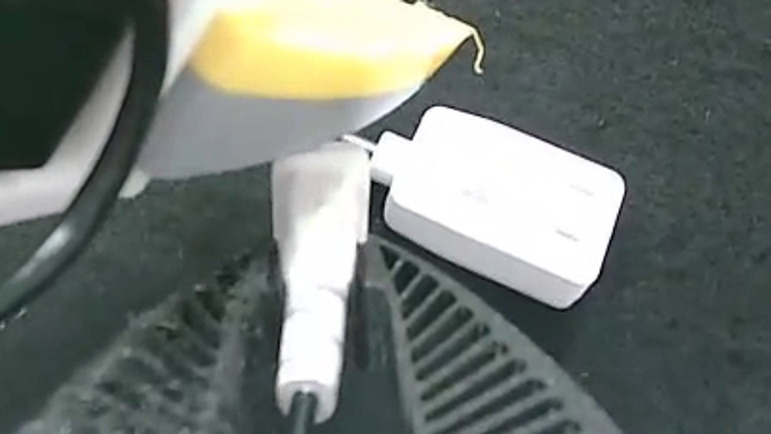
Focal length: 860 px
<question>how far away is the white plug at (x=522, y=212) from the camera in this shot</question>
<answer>approx. 0.190 metres</answer>
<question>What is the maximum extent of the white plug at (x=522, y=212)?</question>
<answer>approx. 0.057 metres</answer>
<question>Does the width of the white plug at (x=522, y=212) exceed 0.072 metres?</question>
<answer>no</answer>
